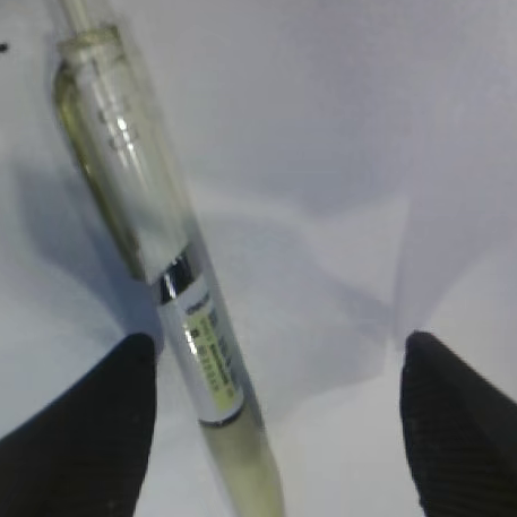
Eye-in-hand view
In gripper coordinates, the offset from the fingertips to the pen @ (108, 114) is 3.0 cm to the left, 5.6 cm up and 0.4 cm back.
